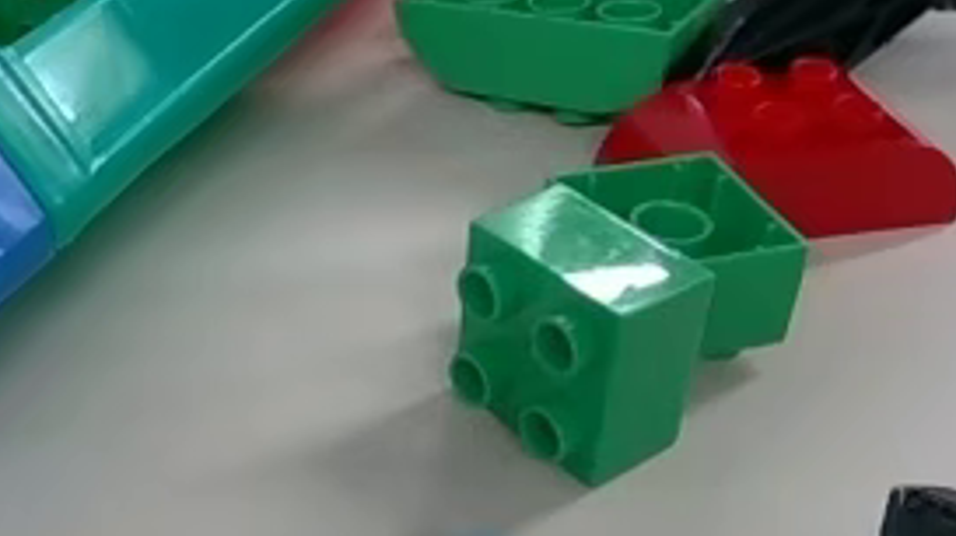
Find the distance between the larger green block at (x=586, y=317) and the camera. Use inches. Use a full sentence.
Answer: The estimated depth of the larger green block at (x=586, y=317) from the camera is 7.6 inches.
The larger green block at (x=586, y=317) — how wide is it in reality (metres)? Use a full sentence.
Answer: The physical width of the larger green block at (x=586, y=317) comes out to 0.035 metres.
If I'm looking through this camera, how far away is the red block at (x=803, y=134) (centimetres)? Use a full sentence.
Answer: The z-distance from the camera to the red block at (x=803, y=134) is 25.0 centimetres.
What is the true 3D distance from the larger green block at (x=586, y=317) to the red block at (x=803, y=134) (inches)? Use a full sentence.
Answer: The real-world distance between the larger green block at (x=586, y=317) and the red block at (x=803, y=134) is approximately 3.3 inches.
